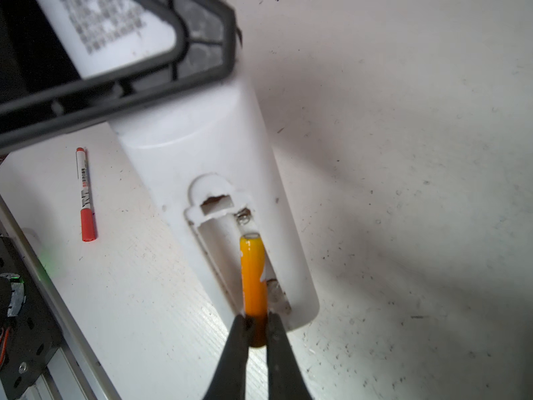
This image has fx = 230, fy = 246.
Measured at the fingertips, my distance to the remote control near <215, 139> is 0.072 metres.
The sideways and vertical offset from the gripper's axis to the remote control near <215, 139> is 0.012 metres to the left and 0.071 metres up.
